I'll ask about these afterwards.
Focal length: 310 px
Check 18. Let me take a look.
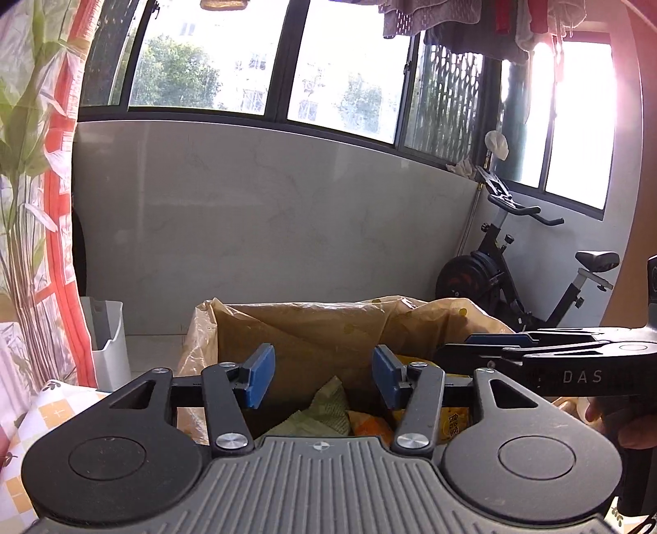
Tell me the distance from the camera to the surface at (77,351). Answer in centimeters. 50.2
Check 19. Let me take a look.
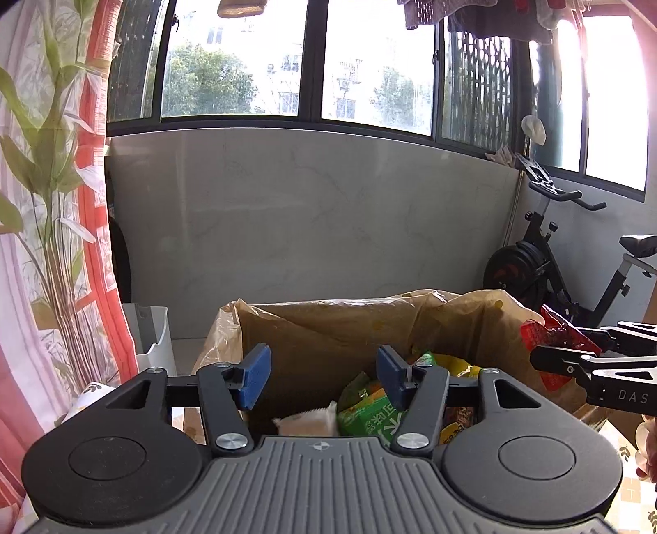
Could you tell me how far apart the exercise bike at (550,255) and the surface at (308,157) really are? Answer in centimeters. 128.5
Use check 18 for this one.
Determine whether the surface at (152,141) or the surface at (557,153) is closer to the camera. surface at (152,141)
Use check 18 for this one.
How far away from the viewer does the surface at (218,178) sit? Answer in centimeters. 119.6
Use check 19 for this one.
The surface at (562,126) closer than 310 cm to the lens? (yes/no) Yes
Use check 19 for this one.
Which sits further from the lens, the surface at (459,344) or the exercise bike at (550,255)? exercise bike at (550,255)
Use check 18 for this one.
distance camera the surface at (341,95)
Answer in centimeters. 140.2
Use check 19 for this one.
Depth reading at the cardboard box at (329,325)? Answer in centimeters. 28.5
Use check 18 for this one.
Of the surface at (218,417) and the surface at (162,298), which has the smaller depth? surface at (218,417)
